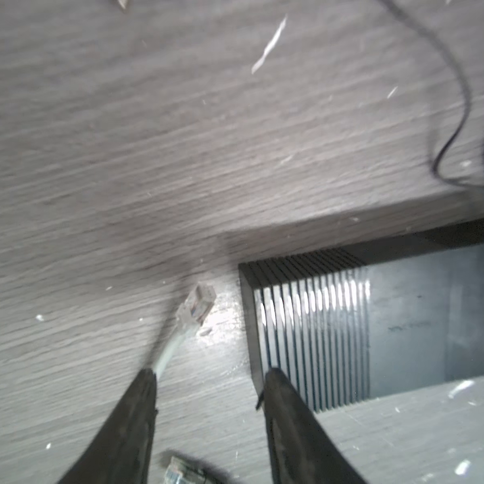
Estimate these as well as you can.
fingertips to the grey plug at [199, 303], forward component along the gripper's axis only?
4.0 cm
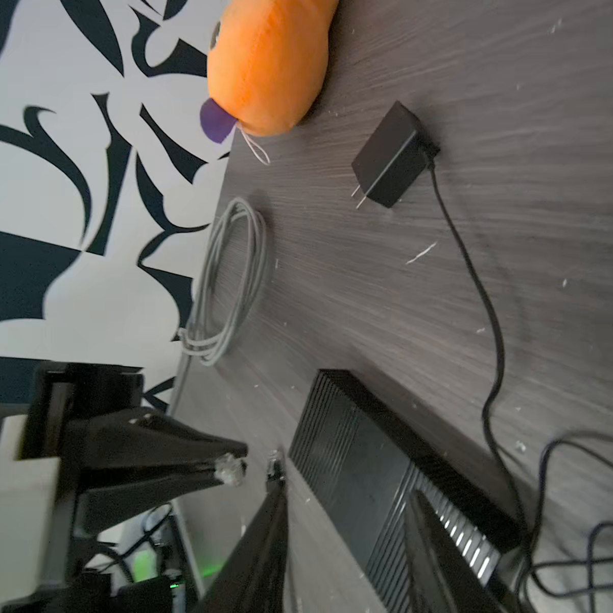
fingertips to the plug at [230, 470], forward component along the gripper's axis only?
7.3 cm
